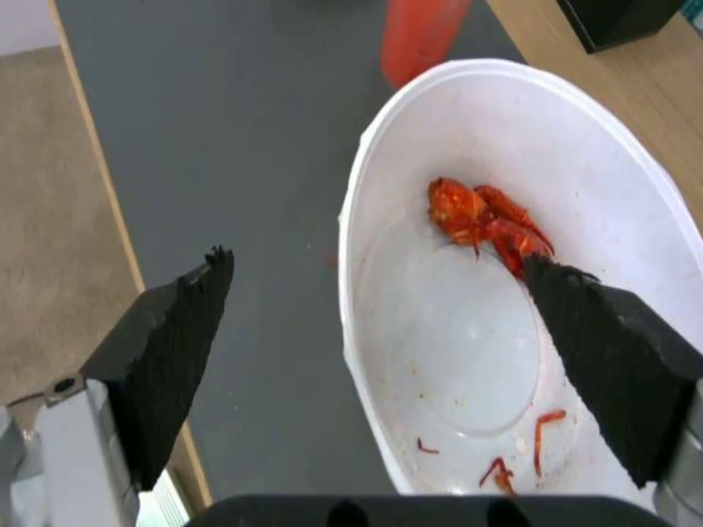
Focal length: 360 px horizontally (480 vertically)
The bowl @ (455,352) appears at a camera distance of 268 millimeters.
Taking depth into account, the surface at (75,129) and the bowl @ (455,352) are 1205 millimeters apart.
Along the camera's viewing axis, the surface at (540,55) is 388 millimeters out.
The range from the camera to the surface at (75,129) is 1017 millimeters.
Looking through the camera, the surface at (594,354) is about 93 millimeters away.
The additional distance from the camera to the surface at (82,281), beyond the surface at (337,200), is 628 millimeters.
